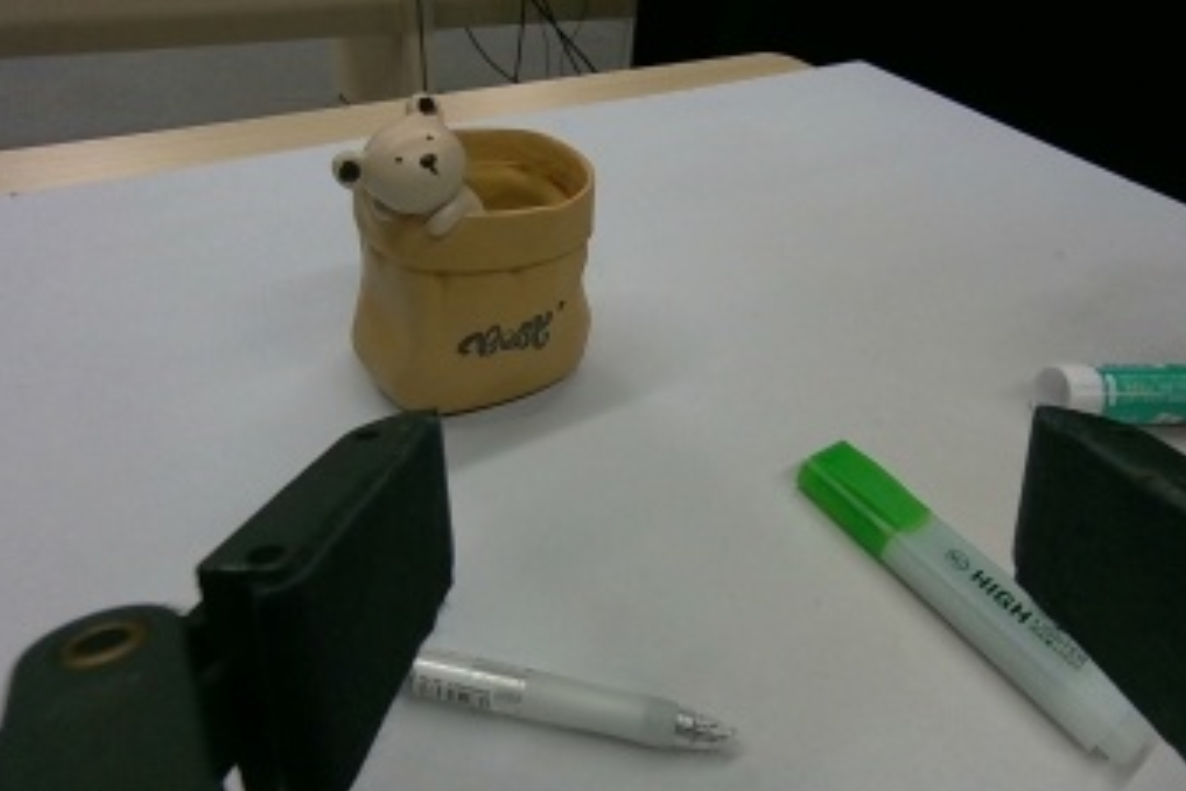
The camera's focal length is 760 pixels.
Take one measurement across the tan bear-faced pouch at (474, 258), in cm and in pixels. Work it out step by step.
Physical size ≈ 9.7 cm
Endpoints: (474, 131), (474, 407)
Apparent size = 407 - 131 = 276 px
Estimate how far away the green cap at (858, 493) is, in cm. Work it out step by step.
Physical size ≈ 3.7 cm
Endpoints: (815, 455), (898, 530)
Apparent size = sqrt((898 - 815)^2 + (530 - 455)^2) = 112 px
Depth = focal length * physical size / apparent size = 760 * 3.7 / 112 = 25.1 cm
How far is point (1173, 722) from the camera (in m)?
0.075
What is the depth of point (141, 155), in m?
0.414
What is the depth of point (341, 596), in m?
0.068
